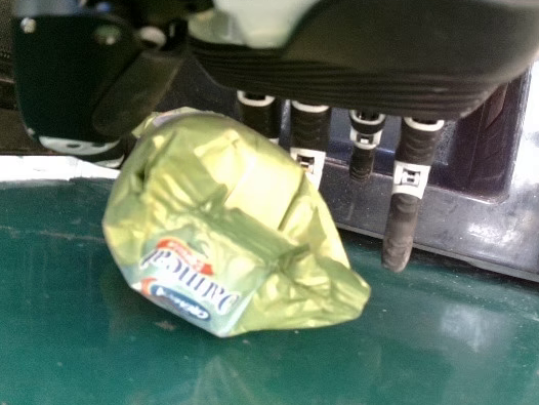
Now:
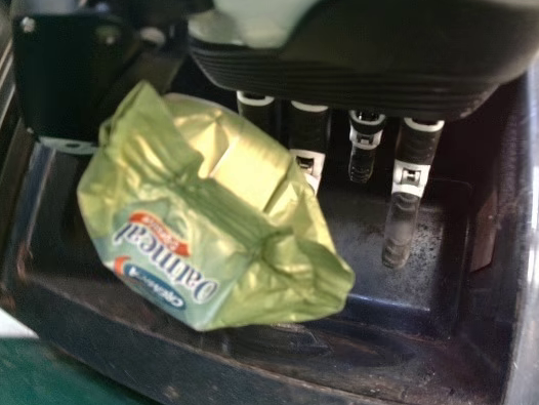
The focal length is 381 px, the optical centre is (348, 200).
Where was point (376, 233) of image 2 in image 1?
hidden
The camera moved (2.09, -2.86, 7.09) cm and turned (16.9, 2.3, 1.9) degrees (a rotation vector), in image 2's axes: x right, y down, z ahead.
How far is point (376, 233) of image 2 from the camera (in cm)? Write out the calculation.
In image 1: hidden, so can't triangulate
Depth by eye ≈ 44.7 cm
